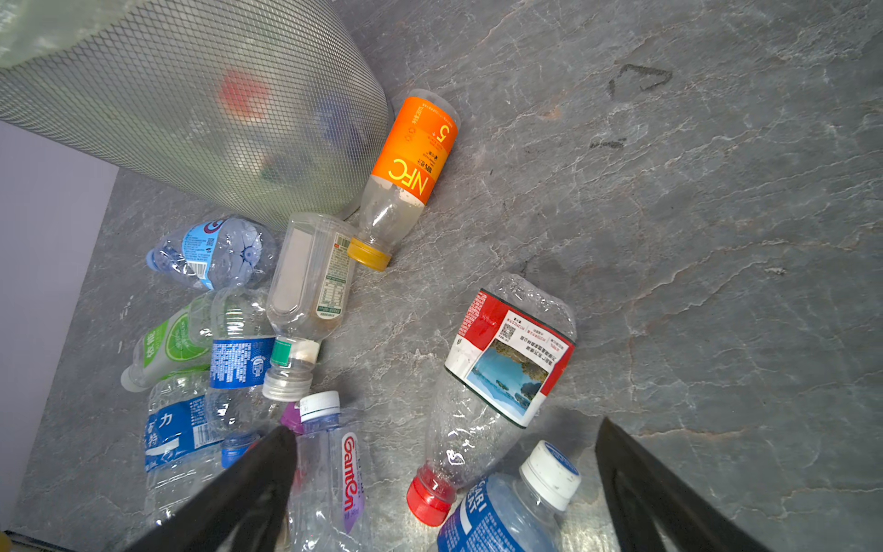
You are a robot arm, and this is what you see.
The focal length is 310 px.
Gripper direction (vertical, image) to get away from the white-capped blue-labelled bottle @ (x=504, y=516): up.
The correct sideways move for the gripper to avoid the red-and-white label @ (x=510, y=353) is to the left.
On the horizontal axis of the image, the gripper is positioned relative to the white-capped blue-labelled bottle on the left.
